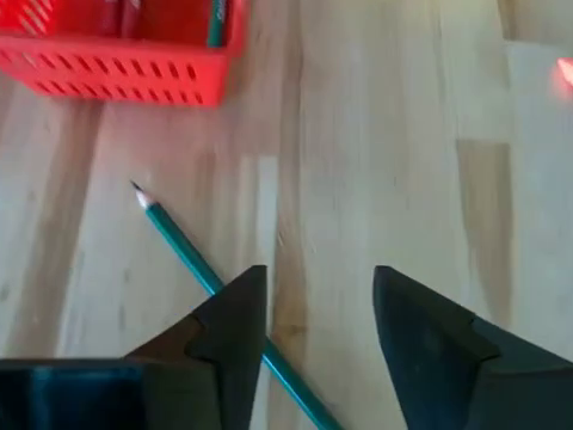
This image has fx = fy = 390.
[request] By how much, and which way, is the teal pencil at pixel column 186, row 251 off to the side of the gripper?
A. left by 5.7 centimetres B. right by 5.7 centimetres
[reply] A.
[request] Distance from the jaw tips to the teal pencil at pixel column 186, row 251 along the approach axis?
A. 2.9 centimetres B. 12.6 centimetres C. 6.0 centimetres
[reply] C.
